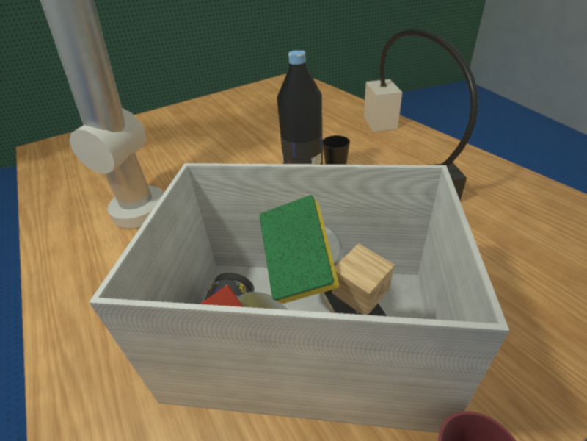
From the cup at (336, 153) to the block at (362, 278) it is 47.0 cm.
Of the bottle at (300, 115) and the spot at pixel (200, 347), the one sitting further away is the bottle at (300, 115).
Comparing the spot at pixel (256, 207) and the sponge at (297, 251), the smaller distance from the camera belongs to the sponge at (297, 251).
